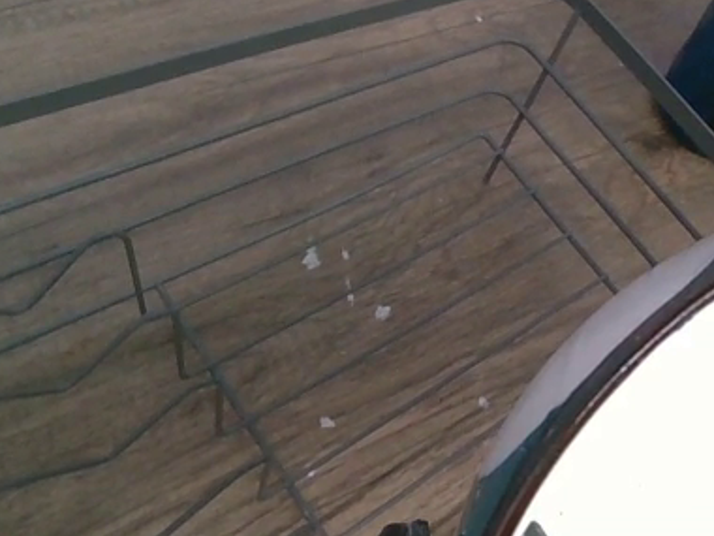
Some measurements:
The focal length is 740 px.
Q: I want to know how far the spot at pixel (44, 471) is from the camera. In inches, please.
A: 11.9 in
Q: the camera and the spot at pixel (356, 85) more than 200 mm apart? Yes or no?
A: yes
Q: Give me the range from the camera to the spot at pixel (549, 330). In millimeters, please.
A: 377 mm
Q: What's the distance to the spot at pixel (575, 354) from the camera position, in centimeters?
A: 8.1 cm
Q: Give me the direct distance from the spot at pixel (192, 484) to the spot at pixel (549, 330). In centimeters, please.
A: 18.9 cm
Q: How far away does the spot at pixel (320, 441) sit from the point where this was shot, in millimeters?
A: 326 mm
